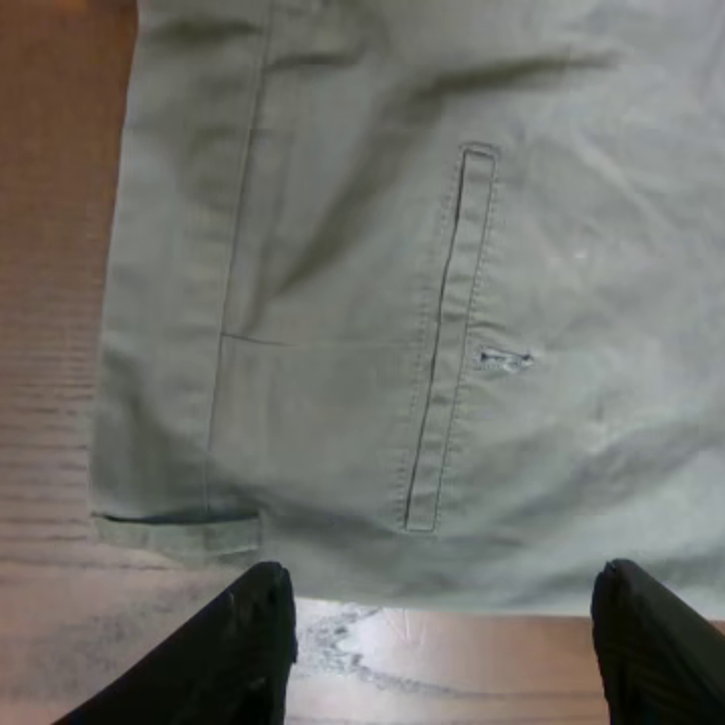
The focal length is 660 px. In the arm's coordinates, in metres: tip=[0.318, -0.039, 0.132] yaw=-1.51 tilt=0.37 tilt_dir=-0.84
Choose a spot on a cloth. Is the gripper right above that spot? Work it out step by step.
Cloth: at (595, 284)
Going straight down, the gripper lands at: (323, 373)
Offset right in the image ≈ 0.101 m
Offset up in the image ≈ 0.028 m
Image right, in the arm's axes = (cos(yaw), sin(yaw)) = (cos(-1.51), sin(-1.51)) = (0.061, -0.998)
Image up, in the arm's axes = (-sin(yaw), cos(yaw)) = (0.998, 0.061)
Move = offset right × image right + offset up × image up = 0.101 × (0.061, -0.998) + 0.028 × (0.998, 0.061) = (0.034, -0.099) m
Target = tip + move = (0.318, -0.039) + (0.034, -0.099) = (0.352, -0.138) m
Distance to move = √(0.034² + (-0.099)²) = 0.105 m
Lined up (within 0.02 m)? 0.105 ≥ 0.02, so no
